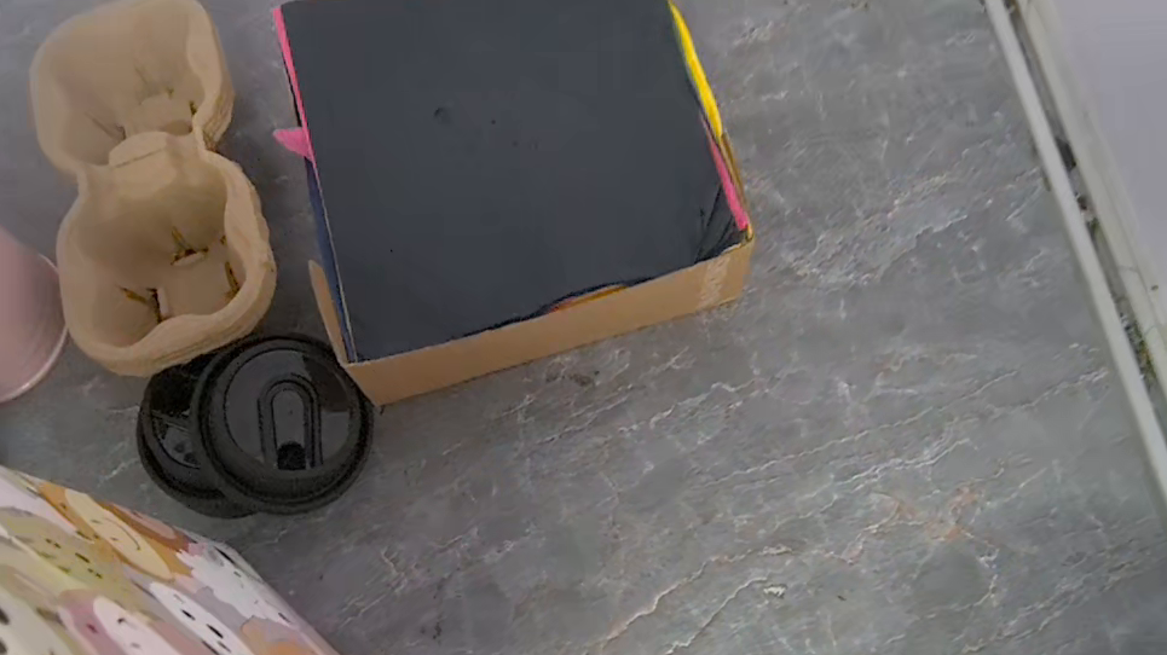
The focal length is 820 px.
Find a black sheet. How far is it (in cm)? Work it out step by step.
Location: (500, 97)
Edges: (317, 185), (686, 69)
Apparent span = sqrt((686 - 317)^2 + (185 - 69)^2) = 387 px
True span: about 19.6 cm
Distance from the camera = focal length * true span / apparent span = 820 * 19.6 / 387 = 41.5 cm
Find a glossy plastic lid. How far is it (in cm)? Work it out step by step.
Location: (282, 404)
Edges: (196, 424), (370, 424)
Apparent span = 370 - 196 = 174 px
True span: about 8.3 cm
Distance from the camera = focal length * true span / apparent span = 820 * 8.3 / 174 = 39.1 cm
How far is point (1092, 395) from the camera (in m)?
0.41
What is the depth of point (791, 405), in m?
0.42
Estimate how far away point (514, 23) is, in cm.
43.1
